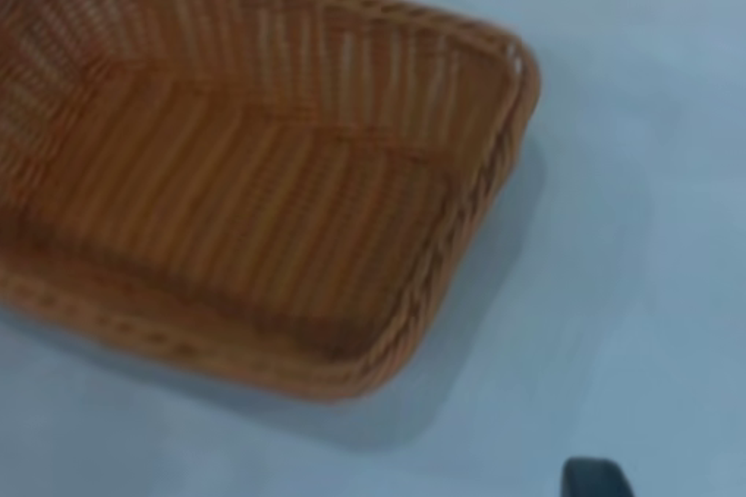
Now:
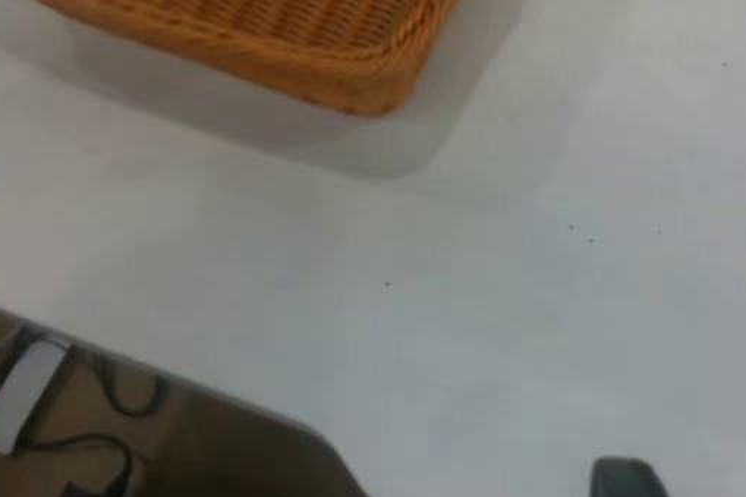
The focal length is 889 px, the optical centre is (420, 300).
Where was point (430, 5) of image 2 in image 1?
[416, 305]
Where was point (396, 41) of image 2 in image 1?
[376, 358]
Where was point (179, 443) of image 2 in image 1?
out of view
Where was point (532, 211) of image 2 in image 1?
[546, 495]
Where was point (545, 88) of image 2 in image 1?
[557, 335]
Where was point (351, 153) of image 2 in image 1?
[338, 420]
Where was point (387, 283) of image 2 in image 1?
out of view
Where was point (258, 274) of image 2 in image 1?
out of view
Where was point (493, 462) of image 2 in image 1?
out of view
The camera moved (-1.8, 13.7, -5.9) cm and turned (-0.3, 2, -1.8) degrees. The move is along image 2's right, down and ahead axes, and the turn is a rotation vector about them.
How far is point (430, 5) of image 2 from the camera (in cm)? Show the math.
Same point in image 1: (416, 305)
Lens distortion: small
Corrected for the turn = (416, 305) rotated by (0.3, -2, 1.8) degrees = (385, 300)
Shift in y = 300 − 5 = 295 px
Pixels from centre = 300 − 300 = 0 px
Depth = (focal length × move down − pixels from centre × move ahead) / shift = (889 × 13.7 − 0 × (-5.9)) / 295 = (12179.3 − 0) / 295 = 12179.3 / 295 = 41.3 cm
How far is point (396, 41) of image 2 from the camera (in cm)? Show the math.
Same point in image 1: (376, 358)
Lens distortion: small
Corrected for the turn = (376, 358) rotated by (0.3, -2, 1.8) degrees = (343, 352)
Shift in y = 352 − 41 = 311 px
Pixels from centre = 352 − 300 = 52 px
Depth = (focal length × move down − pixels from centre × move ahead) / shift = (889 × 13.7 − 52 × (-5.9)) / 311 = (12179.3 − (-306.8)) / 311 = 12486.1 / 311 = 40.1 cm
